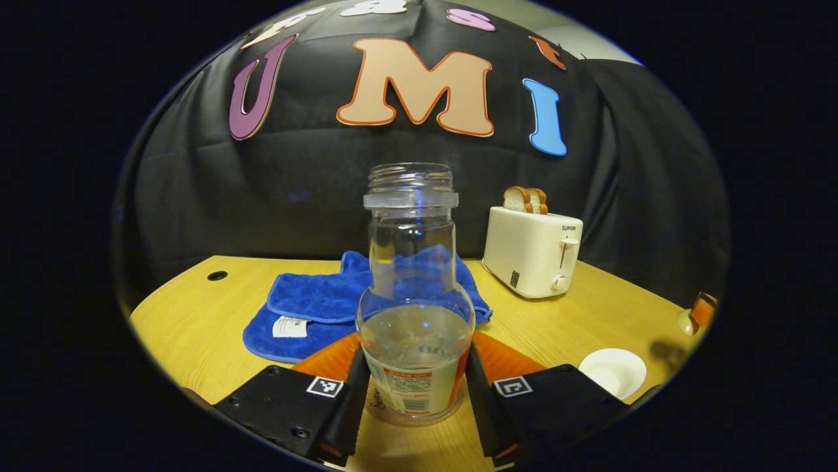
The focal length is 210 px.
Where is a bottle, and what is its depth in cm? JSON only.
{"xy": [414, 320], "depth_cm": 8.1}
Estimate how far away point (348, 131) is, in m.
0.35
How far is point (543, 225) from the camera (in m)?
0.27
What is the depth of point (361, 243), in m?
0.45
